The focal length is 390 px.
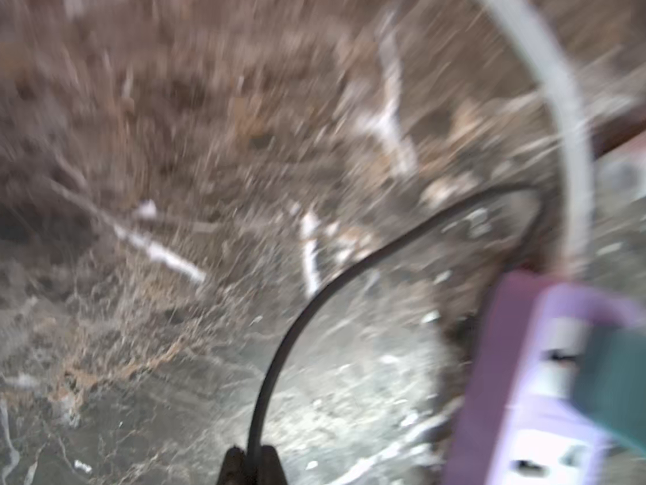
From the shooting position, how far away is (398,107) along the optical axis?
199 millimetres

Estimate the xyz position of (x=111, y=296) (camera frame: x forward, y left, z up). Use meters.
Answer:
(0.173, 0.103, -0.024)

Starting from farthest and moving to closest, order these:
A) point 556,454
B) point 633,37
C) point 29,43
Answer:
point 633,37, point 556,454, point 29,43

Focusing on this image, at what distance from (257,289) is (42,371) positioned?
11.3 centimetres

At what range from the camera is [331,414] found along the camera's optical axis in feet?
0.667

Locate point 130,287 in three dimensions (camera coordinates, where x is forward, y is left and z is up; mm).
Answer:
(175, 94, -21)

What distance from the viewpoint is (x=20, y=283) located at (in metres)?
0.162

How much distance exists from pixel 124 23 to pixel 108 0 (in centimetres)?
1.1

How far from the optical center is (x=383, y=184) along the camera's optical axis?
200mm

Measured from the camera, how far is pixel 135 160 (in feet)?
0.562

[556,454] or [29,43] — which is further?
[556,454]

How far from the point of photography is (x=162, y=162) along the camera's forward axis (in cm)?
17.4

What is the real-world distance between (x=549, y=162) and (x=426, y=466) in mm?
160

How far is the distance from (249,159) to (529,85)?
0.143 meters

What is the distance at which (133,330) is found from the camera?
0.177m

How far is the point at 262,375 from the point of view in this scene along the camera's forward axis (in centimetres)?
19.4

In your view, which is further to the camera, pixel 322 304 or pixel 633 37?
pixel 633 37
